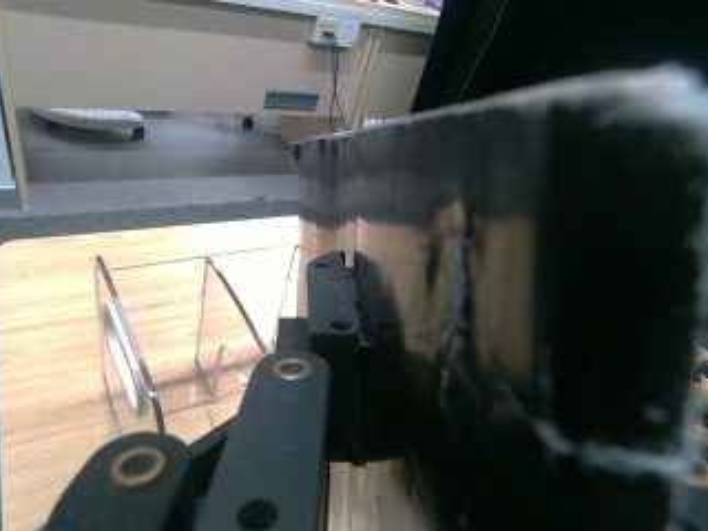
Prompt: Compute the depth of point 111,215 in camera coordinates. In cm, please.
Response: 150.5 cm

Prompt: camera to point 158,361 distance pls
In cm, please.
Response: 41.6 cm

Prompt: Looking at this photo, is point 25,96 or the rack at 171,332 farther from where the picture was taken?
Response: Point 25,96

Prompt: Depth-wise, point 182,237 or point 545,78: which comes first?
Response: Point 182,237

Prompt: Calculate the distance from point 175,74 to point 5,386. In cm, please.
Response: 133.6 cm

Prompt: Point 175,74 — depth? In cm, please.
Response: 145.7 cm

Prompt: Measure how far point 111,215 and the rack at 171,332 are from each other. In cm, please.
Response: 124.7 cm

